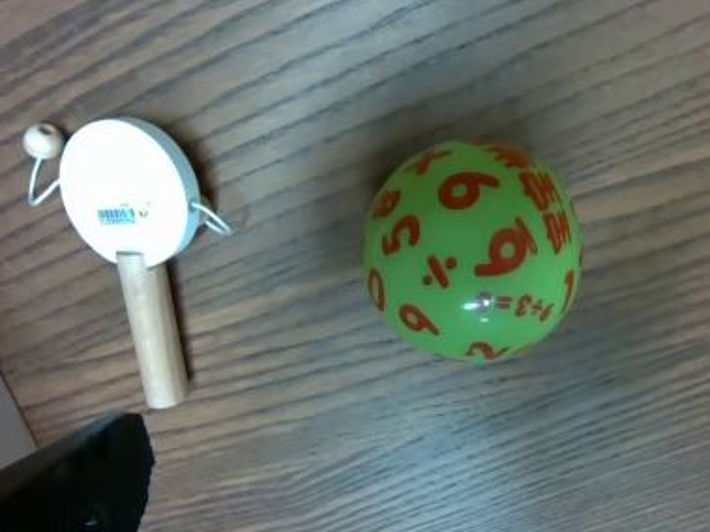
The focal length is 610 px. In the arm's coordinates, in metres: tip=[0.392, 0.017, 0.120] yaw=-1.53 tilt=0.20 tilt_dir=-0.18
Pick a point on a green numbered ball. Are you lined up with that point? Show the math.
Green numbered ball: pixel (474, 229)
Spot straight below the gripper: (419, 303)
Gap right in the picture: about 0.014 m
Gap up in the picture: about 0.020 m
Picture right, in the arm's axes = (cos(yaw), sin(yaw)) = (cos(-1.53), sin(-1.53)) = (0.041, -0.999)
Picture up, in the arm's axes = (-sin(yaw), cos(yaw)) = (0.999, 0.041)
Move = gap right * picture right + gap up * picture up = 0.014 * (0.041, -0.999) + 0.020 * (0.999, 0.041) = (0.021, -0.013) m
Goal = tip + move = (0.392, 0.017) + (0.021, -0.013) = (0.413, 0.004) m
Length of the move = sqrt(0.021^2 + (-0.013)^2) = 0.025 m
Lined up (within 0.02 m)? 0.025 >= 0.02, so no
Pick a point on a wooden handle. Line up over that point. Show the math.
Wooden handle: pixel (145, 281)
Spot straight below the gripper: (419, 303)
Gap right in the picture: about -0.091 m
Gap up in the picture: about -0.010 m (as if seen from straight overhead; perspective puts the point's pixel above the landing spot)
Picture right, in the arm's axes = (cos(yaw), sin(yaw)) = (cos(-1.53), sin(-1.53)) = (0.041, -0.999)
Picture up, in the arm's axes = (-sin(yaw), cos(yaw)) = (0.999, 0.041)
Move = gap right * picture right + gap up * picture up = -0.091 * (0.041, -0.999) + (-0.010) * (0.999, 0.041) = (-0.014, 0.090) m
Goal = tip + move = (0.392, 0.017) + (-0.014, 0.090) = (0.378, 0.107) m
Length of the move = sqrt((-0.014)^2 + 0.090^2) = 0.091 m
Lined up to begin with (within 0.02 m)? 0.091 >= 0.02, so no
